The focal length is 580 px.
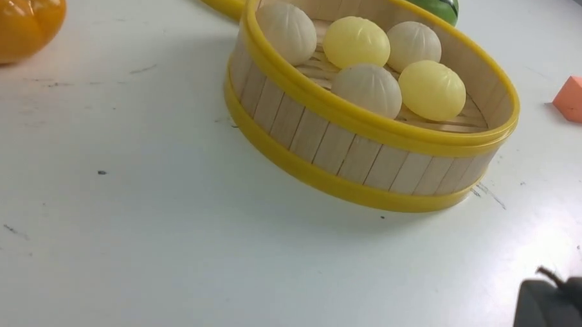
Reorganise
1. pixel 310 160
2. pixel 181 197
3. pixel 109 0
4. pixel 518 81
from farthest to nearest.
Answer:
pixel 518 81, pixel 109 0, pixel 310 160, pixel 181 197

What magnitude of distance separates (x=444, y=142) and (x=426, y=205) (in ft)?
0.182

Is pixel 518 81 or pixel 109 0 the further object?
pixel 518 81

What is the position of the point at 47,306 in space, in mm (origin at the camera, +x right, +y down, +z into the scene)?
(-108, 64, 266)

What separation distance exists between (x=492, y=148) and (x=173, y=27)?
0.273 meters

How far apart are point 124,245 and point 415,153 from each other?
180mm

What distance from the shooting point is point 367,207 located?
1.275 feet

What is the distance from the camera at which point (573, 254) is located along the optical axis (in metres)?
0.419

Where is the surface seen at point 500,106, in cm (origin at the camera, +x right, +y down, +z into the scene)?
(16.7, -4.5, 45.4)

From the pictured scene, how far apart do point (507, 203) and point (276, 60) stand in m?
0.216

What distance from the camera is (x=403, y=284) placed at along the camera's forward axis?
13.43 inches

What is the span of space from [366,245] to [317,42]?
8.08 inches

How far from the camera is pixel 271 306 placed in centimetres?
30.1

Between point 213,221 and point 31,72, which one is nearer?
point 213,221

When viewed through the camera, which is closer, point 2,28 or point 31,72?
point 2,28

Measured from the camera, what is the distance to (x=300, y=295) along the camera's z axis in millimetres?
312

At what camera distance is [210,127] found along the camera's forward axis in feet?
1.319

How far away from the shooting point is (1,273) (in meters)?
0.272

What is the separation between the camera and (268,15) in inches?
16.67

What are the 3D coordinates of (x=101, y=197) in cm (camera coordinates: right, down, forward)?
(-10.3, 1.9, 32.4)

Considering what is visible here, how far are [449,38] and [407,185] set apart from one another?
0.192 metres

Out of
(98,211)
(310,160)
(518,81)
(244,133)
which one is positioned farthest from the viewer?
(518,81)

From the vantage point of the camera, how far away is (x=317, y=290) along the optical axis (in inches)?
12.52
